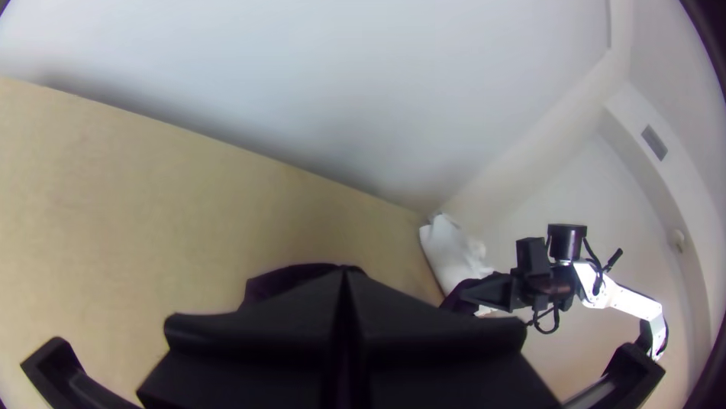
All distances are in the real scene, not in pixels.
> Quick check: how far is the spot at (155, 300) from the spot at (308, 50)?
45.7 centimeters
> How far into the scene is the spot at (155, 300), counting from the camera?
13.3 centimeters
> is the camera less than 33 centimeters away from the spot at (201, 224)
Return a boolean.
true
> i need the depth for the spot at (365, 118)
60.6 centimeters
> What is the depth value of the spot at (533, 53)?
59.3 centimeters
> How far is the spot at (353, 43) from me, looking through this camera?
43.7 centimeters
